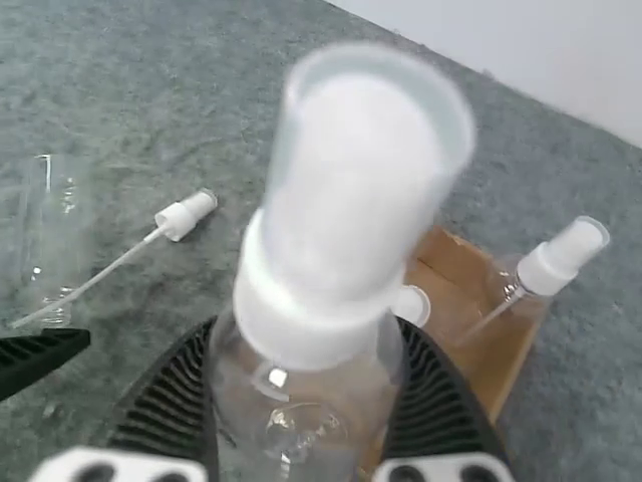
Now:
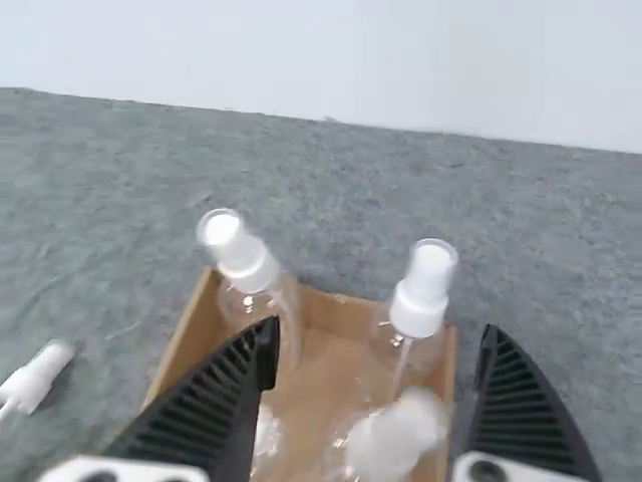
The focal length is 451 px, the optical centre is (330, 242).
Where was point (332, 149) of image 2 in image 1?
[479, 102]
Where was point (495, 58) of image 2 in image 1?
out of view
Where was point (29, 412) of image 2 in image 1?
[175, 239]
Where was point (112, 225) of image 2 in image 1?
[268, 107]
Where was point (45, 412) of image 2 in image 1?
[183, 244]
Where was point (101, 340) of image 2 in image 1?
[238, 204]
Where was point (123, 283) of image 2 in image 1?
[267, 162]
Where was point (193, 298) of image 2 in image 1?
hidden
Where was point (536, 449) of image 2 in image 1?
on the gripper
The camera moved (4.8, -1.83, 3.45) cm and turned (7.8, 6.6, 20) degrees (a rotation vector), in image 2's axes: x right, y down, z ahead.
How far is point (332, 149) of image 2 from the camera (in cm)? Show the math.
Same point in image 1: (479, 102)
Lens distortion: small
Without the rotation = (479, 102) rotated by (-7.8, -6.6, -20) degrees = (377, 138)
Parallax in x = 377 - 332 = 45 px
Pixels from centre = 377 - 330 = 47 px
Depth = (focal length * move right - pixels from centre * move ahead) / parallax = (451 * 4.8 - 47 * 3.45) / 45 = (2164.8 - 162.15) / 45 = 2002.65 / 45 = 44.5 cm
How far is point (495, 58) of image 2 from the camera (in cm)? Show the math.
Same point in image 1: out of view, so can't triangulate
Estimated depth ~ 40.7 cm
